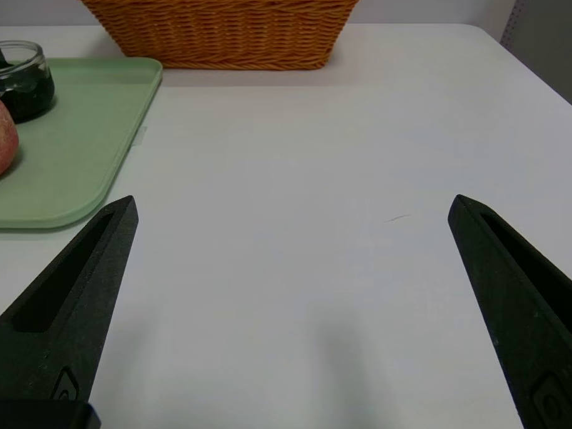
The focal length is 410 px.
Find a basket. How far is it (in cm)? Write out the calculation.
Pixel: (199, 33)
Endpoints: (109, 34), (338, 34)
Apparent size = 338 - 109 = 229 px
Real size ≈ 23.8 cm
Depth = focal length · real size / apparent size = 410 · 23.8 / 229 = 42.6 cm
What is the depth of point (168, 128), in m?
0.358
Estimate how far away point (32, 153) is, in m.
0.328
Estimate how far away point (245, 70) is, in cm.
45.1
